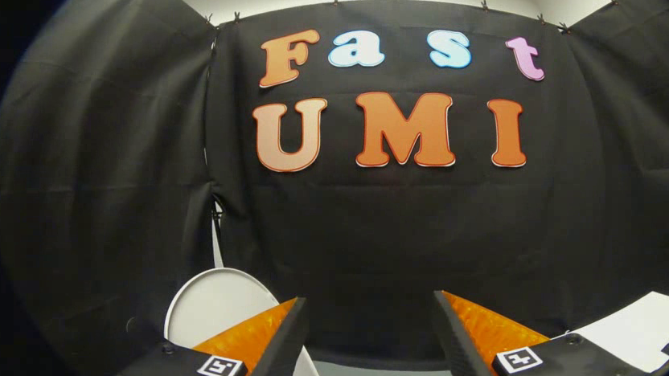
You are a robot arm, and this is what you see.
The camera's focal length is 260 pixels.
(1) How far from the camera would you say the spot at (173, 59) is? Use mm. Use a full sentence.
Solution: Along the camera's viewing axis, the spot at (173, 59) is 840 millimetres out.
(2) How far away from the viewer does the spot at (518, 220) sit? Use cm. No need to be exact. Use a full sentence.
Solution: From the viewpoint of this photo, the spot at (518, 220) is 86 centimetres away.
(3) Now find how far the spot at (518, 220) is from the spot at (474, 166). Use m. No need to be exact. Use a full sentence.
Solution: The estimated distance from the spot at (518, 220) to the spot at (474, 166) is 0.32 metres.
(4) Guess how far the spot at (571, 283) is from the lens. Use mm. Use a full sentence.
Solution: Measured from the camera, the spot at (571, 283) is 794 millimetres away.
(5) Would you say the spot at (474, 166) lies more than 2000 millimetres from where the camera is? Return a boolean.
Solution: false
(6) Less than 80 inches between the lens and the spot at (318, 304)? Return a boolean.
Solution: true
